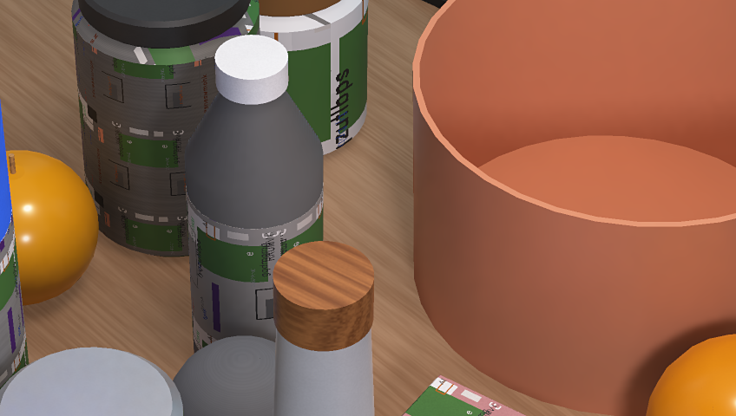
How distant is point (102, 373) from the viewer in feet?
3.248

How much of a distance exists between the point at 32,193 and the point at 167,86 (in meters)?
0.078

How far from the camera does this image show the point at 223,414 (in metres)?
1.048

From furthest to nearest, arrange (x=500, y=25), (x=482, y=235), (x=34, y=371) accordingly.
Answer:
(x=500, y=25) → (x=482, y=235) → (x=34, y=371)

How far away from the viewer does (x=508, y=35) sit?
1.211 metres

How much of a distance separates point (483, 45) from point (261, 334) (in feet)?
0.628

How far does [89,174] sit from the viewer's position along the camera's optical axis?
119.3 cm

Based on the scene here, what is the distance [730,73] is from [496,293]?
193mm

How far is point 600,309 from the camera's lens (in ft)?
3.564

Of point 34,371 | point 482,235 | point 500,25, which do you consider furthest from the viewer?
point 500,25

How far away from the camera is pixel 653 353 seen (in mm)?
1101

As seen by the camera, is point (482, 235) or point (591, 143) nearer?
point (482, 235)

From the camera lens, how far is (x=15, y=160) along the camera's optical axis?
1154 millimetres

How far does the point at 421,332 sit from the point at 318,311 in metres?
0.429

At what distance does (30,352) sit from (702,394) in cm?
31.2

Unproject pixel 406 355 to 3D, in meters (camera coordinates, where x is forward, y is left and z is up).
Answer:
(1.156, -0.018, -0.067)

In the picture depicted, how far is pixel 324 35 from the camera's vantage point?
1204mm

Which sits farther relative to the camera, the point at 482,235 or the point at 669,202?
the point at 669,202

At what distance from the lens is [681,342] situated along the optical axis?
109.9 centimetres

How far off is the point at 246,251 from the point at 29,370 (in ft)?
0.412

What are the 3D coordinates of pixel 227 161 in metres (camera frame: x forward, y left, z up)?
(1.054, 0.058, 0.019)

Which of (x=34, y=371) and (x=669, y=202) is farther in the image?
(x=669, y=202)

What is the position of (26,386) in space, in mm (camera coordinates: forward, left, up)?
(984, 132, -69)
